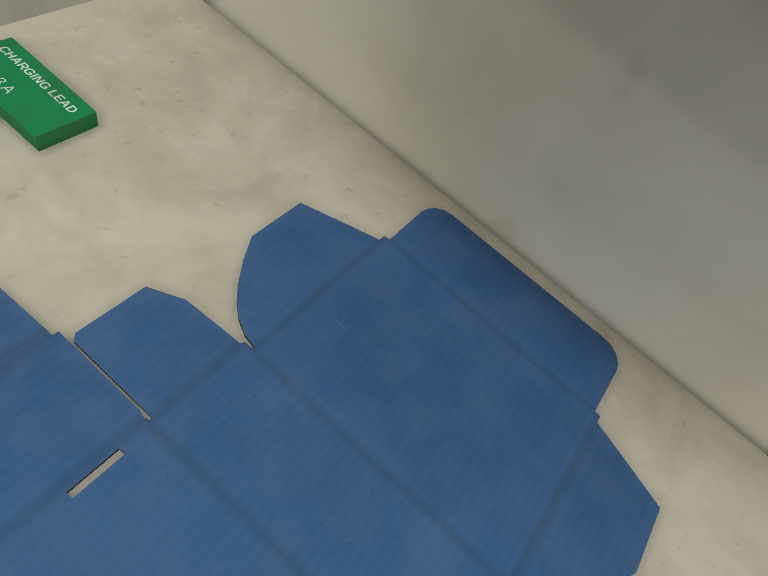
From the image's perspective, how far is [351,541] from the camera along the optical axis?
1.093 ft

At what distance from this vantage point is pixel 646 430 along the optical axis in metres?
0.45

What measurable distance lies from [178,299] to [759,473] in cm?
48.0

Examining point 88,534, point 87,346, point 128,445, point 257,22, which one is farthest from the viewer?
point 257,22

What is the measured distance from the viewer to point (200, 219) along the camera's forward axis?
427 mm

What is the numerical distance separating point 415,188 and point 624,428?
271 mm

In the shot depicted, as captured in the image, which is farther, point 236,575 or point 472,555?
point 472,555

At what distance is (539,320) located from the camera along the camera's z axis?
0.47m

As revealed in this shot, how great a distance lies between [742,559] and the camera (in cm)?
41.2

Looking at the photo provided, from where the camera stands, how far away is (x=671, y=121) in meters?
0.37

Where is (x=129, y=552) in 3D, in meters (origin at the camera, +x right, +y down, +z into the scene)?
(-0.135, 0.140, 0.296)

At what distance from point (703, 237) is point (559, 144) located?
0.12m

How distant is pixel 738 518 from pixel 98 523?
0.45 m

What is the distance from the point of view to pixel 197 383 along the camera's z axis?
1.167 feet

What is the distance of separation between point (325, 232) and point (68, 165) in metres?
0.20

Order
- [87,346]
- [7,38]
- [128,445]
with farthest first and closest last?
[7,38], [87,346], [128,445]

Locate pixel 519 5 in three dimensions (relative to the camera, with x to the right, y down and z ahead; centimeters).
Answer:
(9.4, -19.7, 38.9)

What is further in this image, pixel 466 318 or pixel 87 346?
pixel 466 318

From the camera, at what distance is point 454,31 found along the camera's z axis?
0.43 metres

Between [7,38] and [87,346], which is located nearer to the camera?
[87,346]

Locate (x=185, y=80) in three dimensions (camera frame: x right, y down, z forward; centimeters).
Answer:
(-17.8, -18.6, 50.1)

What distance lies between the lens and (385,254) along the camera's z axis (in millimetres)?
460

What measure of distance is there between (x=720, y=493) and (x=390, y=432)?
0.899ft
